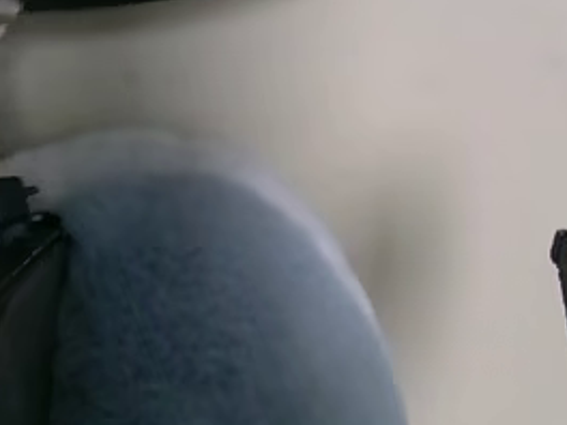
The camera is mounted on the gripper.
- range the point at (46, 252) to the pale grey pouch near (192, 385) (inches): 1.2
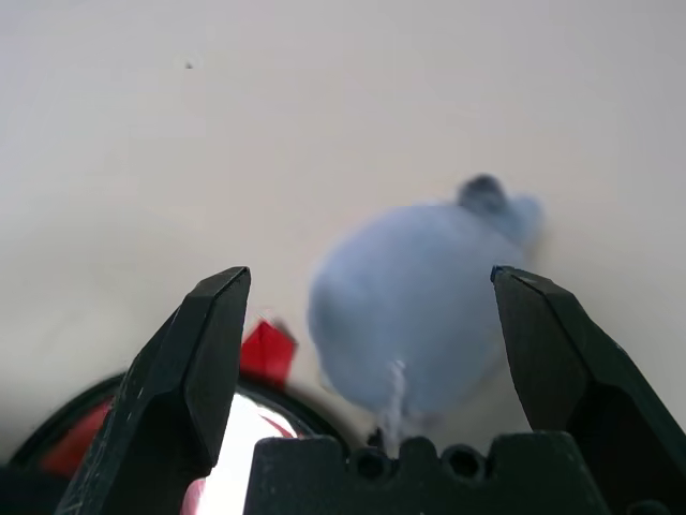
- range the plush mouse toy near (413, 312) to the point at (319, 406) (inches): 2.3
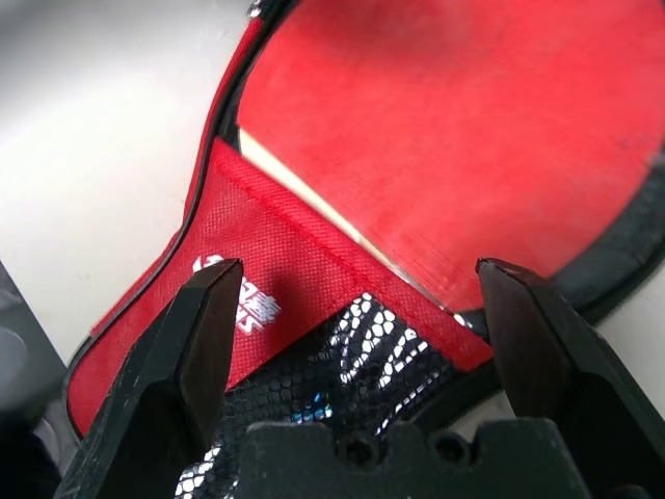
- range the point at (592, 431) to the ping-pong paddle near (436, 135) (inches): 4.1
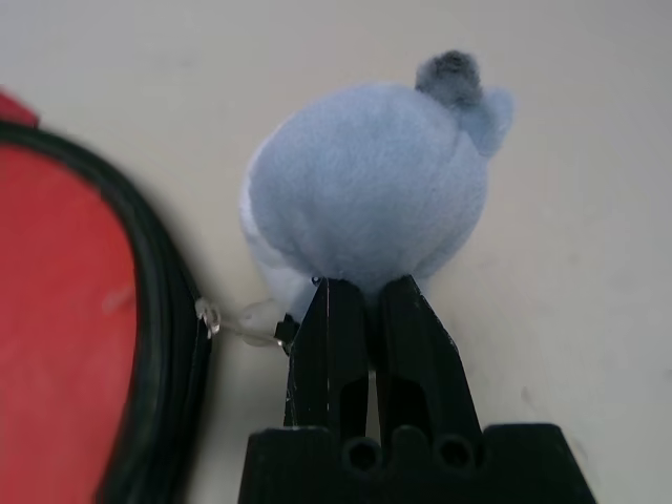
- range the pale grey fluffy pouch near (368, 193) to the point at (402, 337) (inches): 1.6
